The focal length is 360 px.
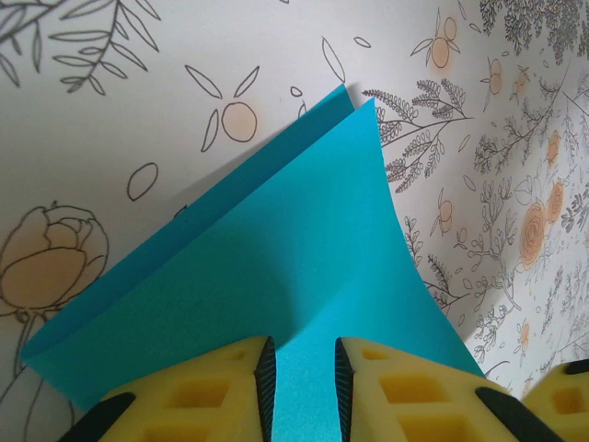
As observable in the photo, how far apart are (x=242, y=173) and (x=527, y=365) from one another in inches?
10.06

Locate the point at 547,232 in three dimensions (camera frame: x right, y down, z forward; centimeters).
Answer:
(16.3, 0.7, 23.2)

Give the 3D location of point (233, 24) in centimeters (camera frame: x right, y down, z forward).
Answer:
(-1.4, -4.3, 7.8)

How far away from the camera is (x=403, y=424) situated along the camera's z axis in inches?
2.17

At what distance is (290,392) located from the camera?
10.2cm

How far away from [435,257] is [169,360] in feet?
0.360

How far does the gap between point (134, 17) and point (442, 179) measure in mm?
118

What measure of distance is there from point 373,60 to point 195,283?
8.2 centimetres

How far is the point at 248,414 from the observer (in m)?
0.066

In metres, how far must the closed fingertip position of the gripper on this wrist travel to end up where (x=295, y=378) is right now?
0.014

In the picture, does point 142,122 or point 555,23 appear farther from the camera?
point 555,23

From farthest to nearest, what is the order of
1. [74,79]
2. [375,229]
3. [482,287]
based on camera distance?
[482,287] → [375,229] → [74,79]

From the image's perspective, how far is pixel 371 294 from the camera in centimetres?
12.0

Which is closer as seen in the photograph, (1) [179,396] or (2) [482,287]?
(1) [179,396]

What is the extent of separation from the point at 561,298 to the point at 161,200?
31.3cm

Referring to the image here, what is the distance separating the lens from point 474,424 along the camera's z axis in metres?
0.055

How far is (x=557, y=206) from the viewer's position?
0.239 meters

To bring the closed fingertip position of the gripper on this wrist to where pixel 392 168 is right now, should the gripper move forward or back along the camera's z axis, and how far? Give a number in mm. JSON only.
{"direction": "forward", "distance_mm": 27}

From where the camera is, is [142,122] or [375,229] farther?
[375,229]

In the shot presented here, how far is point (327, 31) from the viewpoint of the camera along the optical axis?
0.095 meters

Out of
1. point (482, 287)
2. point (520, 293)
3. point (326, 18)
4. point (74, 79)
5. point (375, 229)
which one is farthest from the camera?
point (520, 293)

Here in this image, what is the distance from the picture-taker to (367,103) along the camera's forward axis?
10.6 cm

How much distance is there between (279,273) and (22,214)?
0.055 metres

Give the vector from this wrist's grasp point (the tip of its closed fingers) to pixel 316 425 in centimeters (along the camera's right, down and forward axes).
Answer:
(0.4, 3.0, 1.8)

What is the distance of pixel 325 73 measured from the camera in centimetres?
9.7

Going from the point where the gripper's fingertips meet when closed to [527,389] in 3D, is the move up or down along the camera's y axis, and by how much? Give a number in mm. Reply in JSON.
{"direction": "down", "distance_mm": 83}

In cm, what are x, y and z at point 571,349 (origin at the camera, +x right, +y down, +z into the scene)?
(24.5, 11.4, 31.7)
